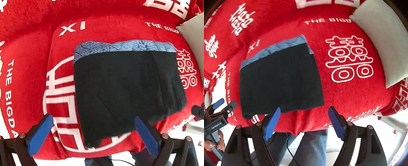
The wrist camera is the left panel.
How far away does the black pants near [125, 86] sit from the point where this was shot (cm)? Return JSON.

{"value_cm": 17.9}

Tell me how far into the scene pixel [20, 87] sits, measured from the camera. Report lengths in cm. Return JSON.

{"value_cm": 23.3}

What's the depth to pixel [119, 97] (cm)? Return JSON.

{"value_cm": 17.5}

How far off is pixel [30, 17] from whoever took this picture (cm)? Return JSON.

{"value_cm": 22.5}

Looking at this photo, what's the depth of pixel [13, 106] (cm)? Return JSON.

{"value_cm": 21.1}

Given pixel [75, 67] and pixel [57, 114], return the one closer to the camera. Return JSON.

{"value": "pixel [75, 67]"}

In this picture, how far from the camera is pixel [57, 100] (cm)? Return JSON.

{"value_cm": 25.0}

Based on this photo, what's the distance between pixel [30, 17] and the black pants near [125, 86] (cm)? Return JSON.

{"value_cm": 39.4}

